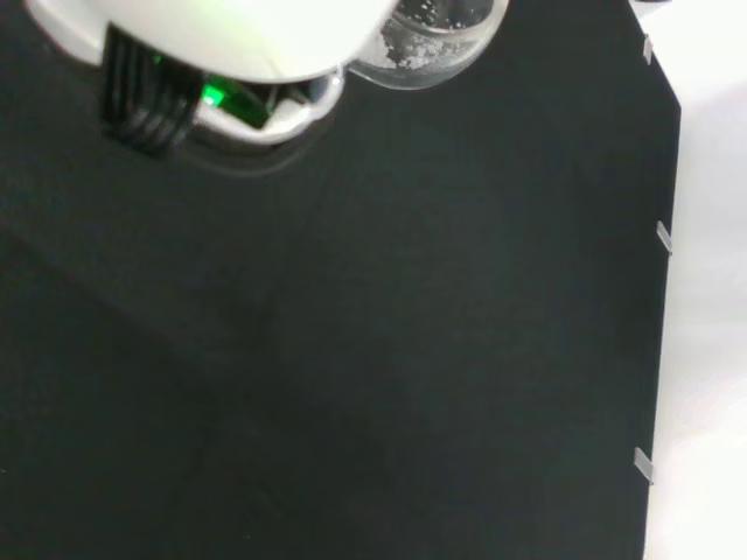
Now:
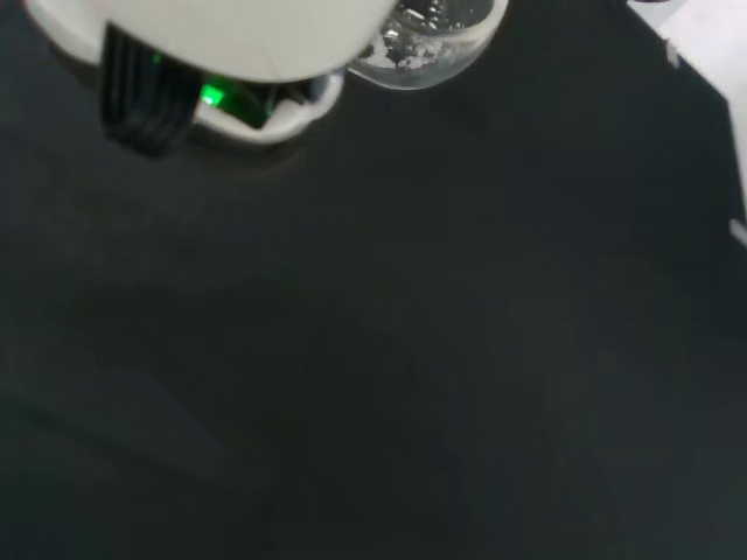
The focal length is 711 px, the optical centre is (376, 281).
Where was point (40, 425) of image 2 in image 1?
[26, 254]
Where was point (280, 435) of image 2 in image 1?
[252, 321]
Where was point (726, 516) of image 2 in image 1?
[600, 479]
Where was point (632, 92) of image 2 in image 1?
[608, 75]
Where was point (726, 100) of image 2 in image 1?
[679, 107]
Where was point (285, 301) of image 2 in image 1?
[278, 191]
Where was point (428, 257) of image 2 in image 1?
[411, 183]
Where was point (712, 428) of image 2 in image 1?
[605, 401]
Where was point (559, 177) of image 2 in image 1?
[534, 139]
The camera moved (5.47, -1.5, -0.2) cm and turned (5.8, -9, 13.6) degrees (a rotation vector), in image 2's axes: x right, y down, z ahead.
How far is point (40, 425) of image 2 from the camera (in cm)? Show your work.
In image 1: (26, 254)
Lens distortion: small
Without the rotation = (26, 254) rotated by (-5.8, 9, -13.6) degrees = (165, 391)
Disparity in x = 165 − 40 = 125 px
Pixels from centre = 165 − 376 = -211 px
Depth = (focal length × move right − pixels from centre × move ahead) ÷ disparity = (711 × 5.47 − (-211) × (-0.2)) ÷ 125 = (3889.17 − 42.2) ÷ 125 = 3846.97 ÷ 125 = 30.8 cm
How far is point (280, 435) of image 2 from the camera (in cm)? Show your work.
In image 1: (252, 321)
Lens distortion: small
Without the rotation = (252, 321) rotated by (-5.8, 9, -13.6) degrees = (384, 407)
Disparity in x = 384 − 280 = 104 px
Pixels from centre = 384 − 376 = 8 px
Depth = (focal length × move right − pixels from centre × move ahead) ÷ disparity = (711 × 5.47 − 8 × (-0.2)) ÷ 104 = (3889.17 − (-1.6)) ÷ 104 = 3890.77 ÷ 104 = 37.4 cm
